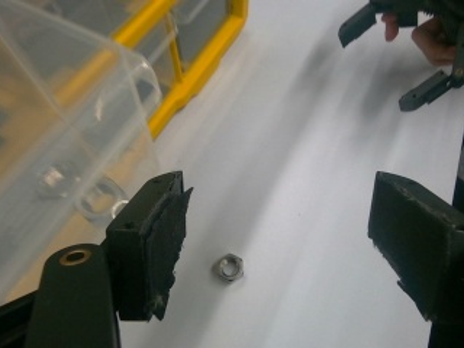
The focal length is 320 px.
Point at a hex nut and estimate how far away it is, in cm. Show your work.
Pixel: (229, 266)
Edges: (219, 278), (239, 258)
Span in the image = √((239 − 219)² + (278 − 258)²) = 28 px
Actual span ≈ 2.3 cm
Depth = focal length × actual span ÷ span in the image = 320 × 2.3 ÷ 28 = 26.3 cm
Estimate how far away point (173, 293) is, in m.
0.251
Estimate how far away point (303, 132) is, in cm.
33.1
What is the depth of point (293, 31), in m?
0.403
